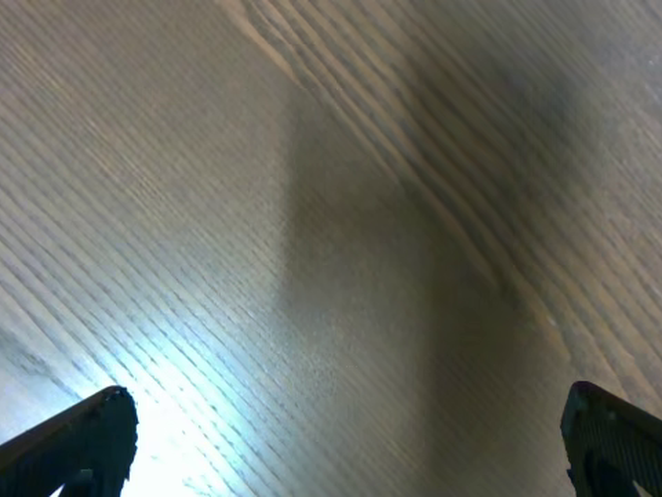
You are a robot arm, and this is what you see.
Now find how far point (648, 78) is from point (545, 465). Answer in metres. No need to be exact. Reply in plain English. approx 0.24 m
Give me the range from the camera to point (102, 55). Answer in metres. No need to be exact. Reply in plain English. Approximately 0.23 m.
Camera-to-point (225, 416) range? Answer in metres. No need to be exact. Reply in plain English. Looks like 0.23 m.
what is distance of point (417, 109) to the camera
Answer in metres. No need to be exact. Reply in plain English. Somewhere near 0.25 m.
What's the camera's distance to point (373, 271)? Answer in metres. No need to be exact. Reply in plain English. Looks like 0.24 m.
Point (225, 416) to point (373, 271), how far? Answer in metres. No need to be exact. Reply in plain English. About 0.11 m, straight-line.
